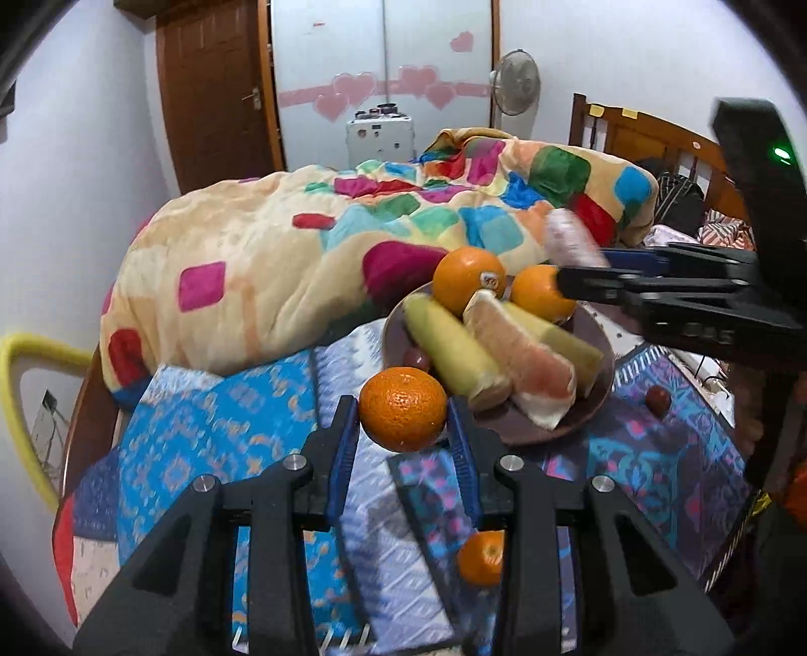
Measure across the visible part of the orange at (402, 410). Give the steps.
True span: about 3.3 cm
Edge pixels: (402, 367), (402, 451)
Span in pixels = 451 - 367 = 84 px
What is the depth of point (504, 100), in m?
1.29
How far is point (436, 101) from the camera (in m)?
1.63
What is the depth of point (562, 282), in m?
0.15
